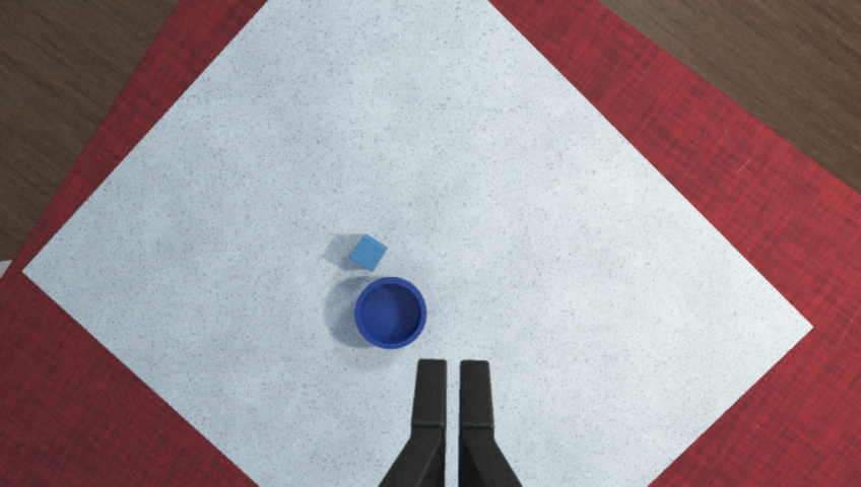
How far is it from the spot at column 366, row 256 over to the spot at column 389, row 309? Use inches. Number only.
2.2
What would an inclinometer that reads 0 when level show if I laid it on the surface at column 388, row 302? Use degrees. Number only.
0
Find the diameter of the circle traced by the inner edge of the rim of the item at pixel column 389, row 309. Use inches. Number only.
2.0
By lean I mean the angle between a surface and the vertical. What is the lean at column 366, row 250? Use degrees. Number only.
90
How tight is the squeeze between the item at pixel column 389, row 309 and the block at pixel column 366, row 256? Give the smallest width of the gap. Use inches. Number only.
0.3
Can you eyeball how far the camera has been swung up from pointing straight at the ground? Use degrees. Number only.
5
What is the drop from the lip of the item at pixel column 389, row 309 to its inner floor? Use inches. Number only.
0.7
